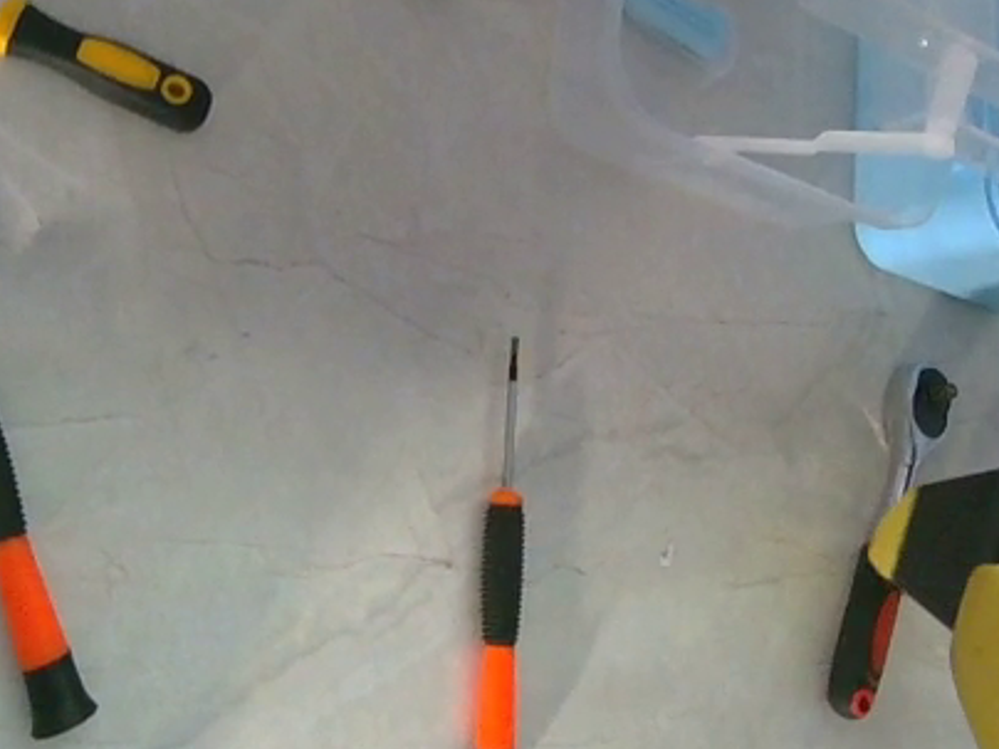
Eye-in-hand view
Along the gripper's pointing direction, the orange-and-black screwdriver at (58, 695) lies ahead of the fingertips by 97 millimetres.
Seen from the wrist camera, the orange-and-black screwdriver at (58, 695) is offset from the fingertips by 99 millimetres left.
